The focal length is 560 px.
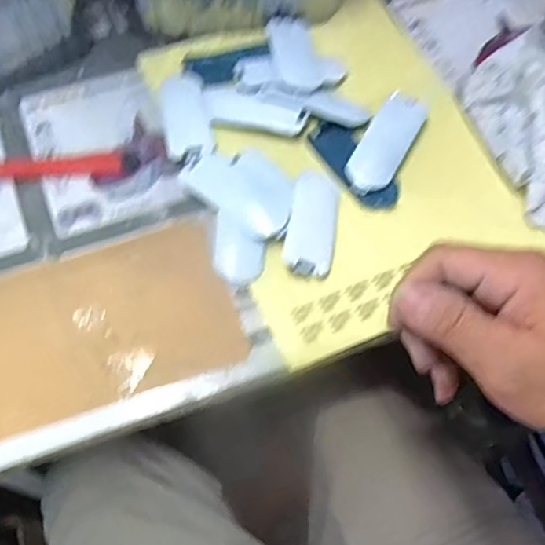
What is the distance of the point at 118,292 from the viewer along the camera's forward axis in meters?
0.371

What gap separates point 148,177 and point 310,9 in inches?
7.80

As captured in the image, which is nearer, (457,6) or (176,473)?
(176,473)

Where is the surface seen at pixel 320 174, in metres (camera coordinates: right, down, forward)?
(0.033, -0.066, 0.415)

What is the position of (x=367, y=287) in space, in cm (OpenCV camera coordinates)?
(6.2, 1.2, 37.2)

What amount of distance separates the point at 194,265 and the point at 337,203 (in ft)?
0.361

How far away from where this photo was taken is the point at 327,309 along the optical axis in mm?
364

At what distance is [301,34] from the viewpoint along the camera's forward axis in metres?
0.472

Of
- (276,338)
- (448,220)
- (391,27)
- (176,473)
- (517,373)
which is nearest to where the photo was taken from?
(517,373)

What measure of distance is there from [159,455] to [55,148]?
255 mm

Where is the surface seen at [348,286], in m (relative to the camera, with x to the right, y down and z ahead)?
(0.050, 0.011, 0.373)

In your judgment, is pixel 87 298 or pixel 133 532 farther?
pixel 133 532

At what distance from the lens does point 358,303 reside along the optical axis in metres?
0.366

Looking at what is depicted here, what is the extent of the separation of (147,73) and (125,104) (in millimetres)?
33

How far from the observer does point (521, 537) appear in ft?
1.492

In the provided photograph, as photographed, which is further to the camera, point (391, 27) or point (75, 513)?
point (391, 27)

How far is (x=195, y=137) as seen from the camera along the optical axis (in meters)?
0.420

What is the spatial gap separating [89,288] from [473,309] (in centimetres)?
24.0

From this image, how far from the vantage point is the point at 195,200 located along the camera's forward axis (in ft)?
1.308

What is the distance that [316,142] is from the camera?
1.422 ft

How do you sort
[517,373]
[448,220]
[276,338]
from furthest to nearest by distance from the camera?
[448,220] > [276,338] > [517,373]

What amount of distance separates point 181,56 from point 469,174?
0.783ft

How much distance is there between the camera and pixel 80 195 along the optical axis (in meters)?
0.408
